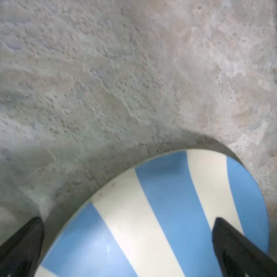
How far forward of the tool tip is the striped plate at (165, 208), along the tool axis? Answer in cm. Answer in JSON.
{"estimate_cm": 2.0}
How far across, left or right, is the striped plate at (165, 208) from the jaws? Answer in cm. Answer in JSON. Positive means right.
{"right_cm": 2.6}
